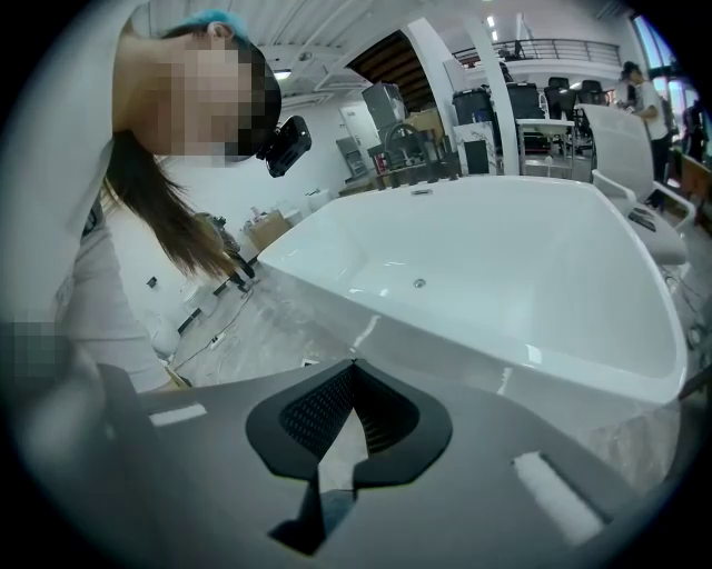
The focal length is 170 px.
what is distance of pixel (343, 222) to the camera Close to 119.5 centimeters.
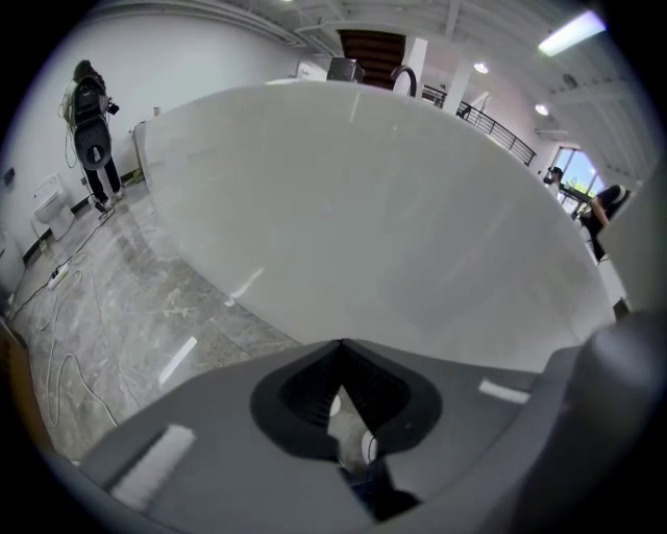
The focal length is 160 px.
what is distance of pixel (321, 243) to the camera Close to 40.1 centimeters.
